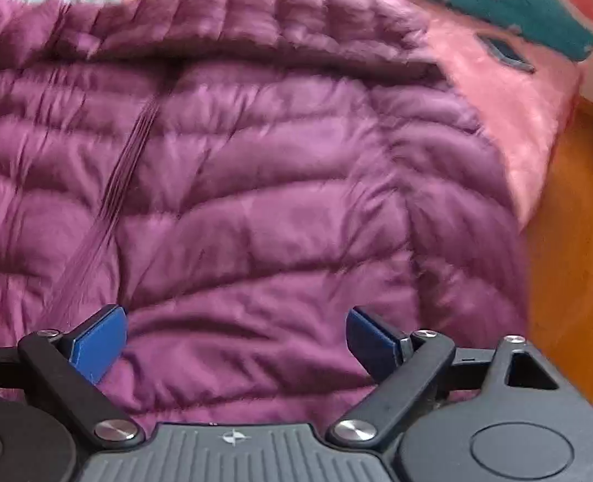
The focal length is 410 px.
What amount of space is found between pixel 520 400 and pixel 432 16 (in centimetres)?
68.9

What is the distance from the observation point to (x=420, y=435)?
0.059 m

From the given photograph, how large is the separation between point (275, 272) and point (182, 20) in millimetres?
283

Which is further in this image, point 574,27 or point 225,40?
point 574,27

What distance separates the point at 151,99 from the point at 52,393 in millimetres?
260

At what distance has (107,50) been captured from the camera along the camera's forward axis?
318mm

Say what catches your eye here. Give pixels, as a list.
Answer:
- bed (508, 96)

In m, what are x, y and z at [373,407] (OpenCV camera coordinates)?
(0.014, 0.030, 0.069)

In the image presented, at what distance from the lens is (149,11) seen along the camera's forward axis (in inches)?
13.72

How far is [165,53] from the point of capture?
0.330m

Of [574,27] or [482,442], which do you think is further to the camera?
[574,27]

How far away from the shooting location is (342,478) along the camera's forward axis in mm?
50

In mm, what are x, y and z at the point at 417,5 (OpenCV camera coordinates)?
(228, -417, 630)

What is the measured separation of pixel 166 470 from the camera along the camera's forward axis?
0.159ft

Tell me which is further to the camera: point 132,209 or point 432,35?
point 432,35

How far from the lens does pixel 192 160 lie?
0.237 metres

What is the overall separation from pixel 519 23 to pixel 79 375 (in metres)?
0.835

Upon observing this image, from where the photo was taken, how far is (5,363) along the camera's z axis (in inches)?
3.01
